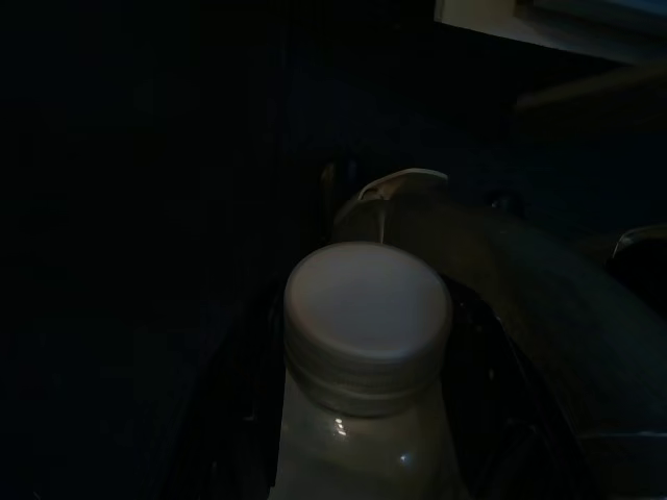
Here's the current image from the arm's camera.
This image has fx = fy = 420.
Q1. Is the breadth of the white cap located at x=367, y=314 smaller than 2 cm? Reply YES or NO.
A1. NO

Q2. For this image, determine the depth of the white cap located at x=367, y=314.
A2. 84 mm

